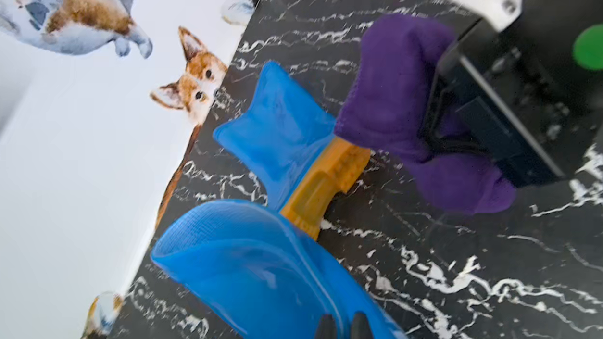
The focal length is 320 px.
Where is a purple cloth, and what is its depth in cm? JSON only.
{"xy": [462, 182], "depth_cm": 20.6}
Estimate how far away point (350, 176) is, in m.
0.419
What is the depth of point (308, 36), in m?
0.586
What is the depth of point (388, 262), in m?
0.375
